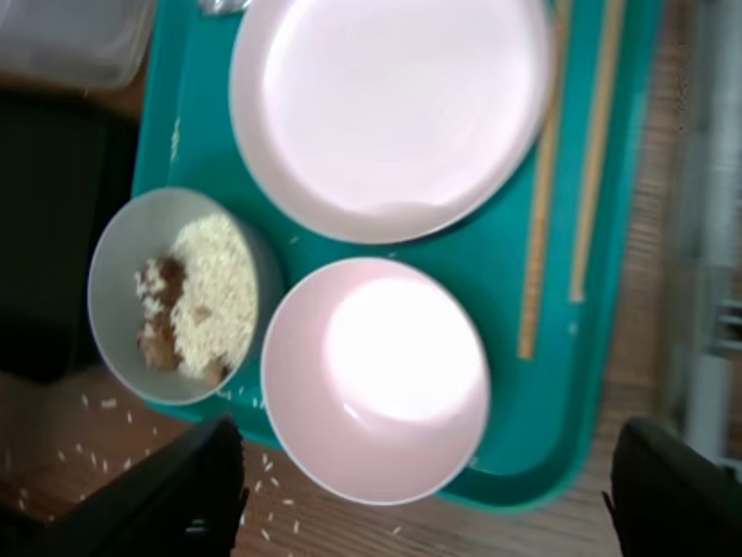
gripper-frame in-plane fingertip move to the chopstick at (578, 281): right 0.077 m, down 0.072 m
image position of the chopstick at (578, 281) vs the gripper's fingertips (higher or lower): higher
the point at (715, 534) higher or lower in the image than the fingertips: lower
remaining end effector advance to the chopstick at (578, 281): 0.185 m
